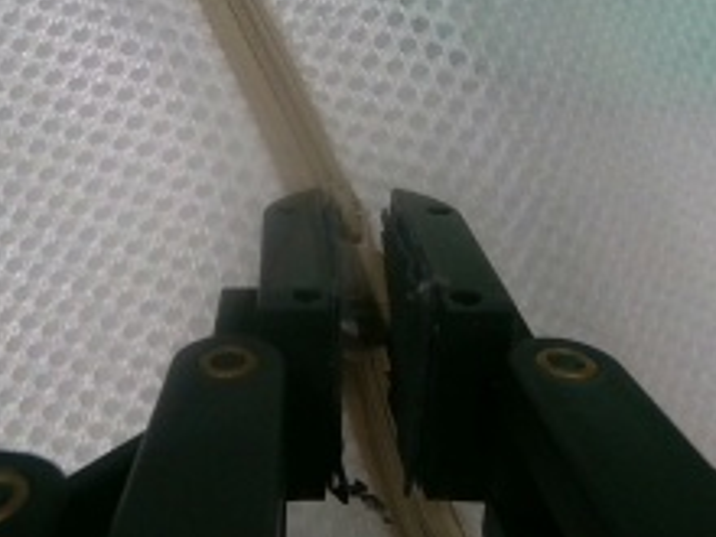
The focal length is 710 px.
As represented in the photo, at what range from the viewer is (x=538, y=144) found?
5.74 inches

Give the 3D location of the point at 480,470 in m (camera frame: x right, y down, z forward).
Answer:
(0.013, 0.022, 0.081)

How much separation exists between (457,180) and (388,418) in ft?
0.158

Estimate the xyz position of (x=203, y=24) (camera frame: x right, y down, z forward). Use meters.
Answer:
(-0.029, -0.047, 0.130)

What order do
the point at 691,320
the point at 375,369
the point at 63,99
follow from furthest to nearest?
the point at 691,320 > the point at 63,99 > the point at 375,369

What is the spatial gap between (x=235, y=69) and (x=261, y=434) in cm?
8.3

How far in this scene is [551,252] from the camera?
13.0cm

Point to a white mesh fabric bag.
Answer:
(21, 157)

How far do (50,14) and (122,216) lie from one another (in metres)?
0.045

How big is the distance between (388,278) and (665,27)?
4.05 inches

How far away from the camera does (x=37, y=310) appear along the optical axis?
4.45 inches

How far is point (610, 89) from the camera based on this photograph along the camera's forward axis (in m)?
0.159

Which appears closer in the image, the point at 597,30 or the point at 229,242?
the point at 229,242

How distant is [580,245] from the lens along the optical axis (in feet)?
0.485

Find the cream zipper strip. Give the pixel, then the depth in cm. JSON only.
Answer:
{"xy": [248, 27], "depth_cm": 12.9}

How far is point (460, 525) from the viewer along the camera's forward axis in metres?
0.098

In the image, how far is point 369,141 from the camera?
0.404 feet

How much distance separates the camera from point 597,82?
0.158 metres

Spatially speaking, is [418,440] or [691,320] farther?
[691,320]
